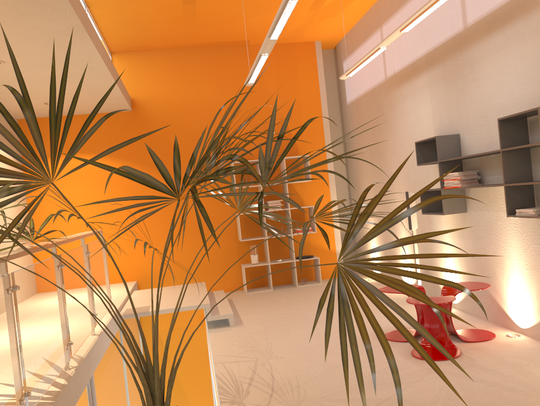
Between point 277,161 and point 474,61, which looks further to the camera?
point 474,61

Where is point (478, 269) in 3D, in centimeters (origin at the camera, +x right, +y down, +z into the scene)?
(205, 66, 508)

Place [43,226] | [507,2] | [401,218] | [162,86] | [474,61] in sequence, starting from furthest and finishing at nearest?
[162,86] → [474,61] → [507,2] → [43,226] → [401,218]

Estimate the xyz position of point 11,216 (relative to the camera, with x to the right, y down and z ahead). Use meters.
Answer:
(-3.49, 0.18, 6.94)

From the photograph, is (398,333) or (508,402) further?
(398,333)

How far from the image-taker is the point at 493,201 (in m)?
4.70

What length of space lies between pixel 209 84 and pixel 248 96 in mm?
644

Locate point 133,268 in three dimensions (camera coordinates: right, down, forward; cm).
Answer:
(-210, 100, 788)

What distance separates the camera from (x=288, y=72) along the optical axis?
27.2 feet

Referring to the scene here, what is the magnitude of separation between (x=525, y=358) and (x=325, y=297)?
8.71 feet

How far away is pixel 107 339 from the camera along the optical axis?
4.91 m

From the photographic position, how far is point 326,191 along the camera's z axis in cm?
837

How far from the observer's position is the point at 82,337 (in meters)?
4.03

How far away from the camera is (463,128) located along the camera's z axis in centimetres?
509

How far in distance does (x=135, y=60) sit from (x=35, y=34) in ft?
12.2

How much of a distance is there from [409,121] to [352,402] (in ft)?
12.5

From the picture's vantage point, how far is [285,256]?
826 cm

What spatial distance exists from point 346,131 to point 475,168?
3878 millimetres

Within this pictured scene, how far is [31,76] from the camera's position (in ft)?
18.0

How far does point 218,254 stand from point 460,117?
14.2ft

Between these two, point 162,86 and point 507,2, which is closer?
point 507,2

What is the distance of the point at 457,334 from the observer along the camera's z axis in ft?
14.6

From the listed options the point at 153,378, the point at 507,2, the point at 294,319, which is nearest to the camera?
the point at 153,378
